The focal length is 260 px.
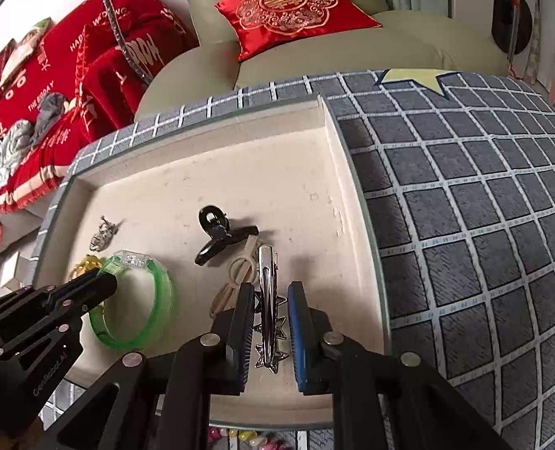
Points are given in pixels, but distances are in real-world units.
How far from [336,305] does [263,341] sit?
0.147 ft

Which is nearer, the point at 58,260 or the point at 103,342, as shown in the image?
the point at 103,342

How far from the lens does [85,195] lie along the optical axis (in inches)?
9.62

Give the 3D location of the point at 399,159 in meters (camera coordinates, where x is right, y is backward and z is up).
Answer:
(0.093, -0.176, 0.050)

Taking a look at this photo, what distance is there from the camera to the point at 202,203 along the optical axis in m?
0.192

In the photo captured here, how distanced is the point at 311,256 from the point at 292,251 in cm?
1.2

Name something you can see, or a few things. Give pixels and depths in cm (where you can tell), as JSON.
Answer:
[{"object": "tray", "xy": [342, 159], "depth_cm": 15.5}, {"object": "grey checked cloth", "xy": [484, 213], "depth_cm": 13.7}, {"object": "beige hair tie", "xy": [238, 267]}, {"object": "silver star hair clip", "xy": [267, 275], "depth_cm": 12.7}]

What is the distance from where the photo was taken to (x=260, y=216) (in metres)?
0.174

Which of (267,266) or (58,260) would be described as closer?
(267,266)

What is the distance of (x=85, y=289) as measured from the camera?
0.135 metres

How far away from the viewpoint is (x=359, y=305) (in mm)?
131

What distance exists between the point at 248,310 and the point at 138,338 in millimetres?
88

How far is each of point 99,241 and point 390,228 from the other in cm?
23.7

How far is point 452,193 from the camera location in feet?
0.494

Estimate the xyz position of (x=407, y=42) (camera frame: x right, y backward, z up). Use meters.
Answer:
(0.318, -0.439, 0.441)

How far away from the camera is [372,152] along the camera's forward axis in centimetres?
18.4

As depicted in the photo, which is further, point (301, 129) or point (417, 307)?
point (301, 129)

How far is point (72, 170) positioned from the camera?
297 mm
